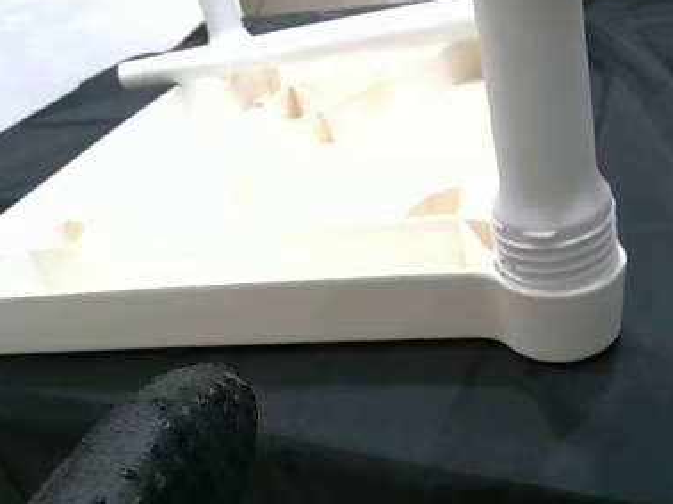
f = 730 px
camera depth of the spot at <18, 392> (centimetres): 36
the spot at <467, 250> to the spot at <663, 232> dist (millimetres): 98
